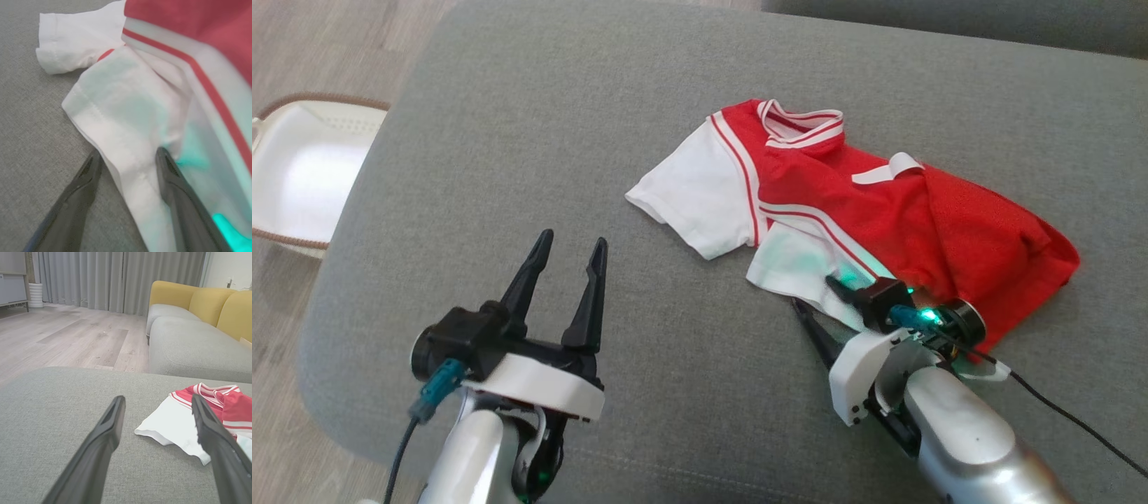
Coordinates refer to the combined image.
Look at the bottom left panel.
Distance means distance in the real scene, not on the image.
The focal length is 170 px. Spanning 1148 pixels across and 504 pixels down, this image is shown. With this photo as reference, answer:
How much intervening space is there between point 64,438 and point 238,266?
2.472 m

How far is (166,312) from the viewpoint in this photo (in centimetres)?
183.3

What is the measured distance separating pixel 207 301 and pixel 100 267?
2395 millimetres

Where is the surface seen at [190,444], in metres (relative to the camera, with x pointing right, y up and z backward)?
(0.088, -0.093, -0.221)

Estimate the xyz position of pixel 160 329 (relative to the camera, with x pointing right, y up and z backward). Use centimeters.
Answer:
(23.2, 33.1, -114.8)

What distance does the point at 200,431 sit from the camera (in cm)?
7.7

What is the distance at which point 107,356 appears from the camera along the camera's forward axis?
1.508 m

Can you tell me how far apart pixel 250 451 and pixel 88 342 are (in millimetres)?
1739

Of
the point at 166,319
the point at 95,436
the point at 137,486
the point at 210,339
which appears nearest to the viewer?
the point at 95,436

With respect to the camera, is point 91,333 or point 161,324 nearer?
point 161,324

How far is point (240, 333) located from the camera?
109.3cm

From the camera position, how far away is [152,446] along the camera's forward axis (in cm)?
23.5

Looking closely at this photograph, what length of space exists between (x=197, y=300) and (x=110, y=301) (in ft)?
6.359

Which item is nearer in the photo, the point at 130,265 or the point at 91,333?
the point at 91,333

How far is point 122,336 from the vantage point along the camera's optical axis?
2.100 meters

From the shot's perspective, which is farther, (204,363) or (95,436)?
(204,363)

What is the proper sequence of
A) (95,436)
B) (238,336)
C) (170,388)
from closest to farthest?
(95,436) → (170,388) → (238,336)

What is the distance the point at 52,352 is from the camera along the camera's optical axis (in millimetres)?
1493

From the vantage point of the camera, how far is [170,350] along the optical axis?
0.739 meters

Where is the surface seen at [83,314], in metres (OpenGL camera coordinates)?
(-0.686, 1.047, -3.040)

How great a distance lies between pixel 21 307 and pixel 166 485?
3486 millimetres

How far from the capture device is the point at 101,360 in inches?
56.30

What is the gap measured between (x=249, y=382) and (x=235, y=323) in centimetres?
78.8
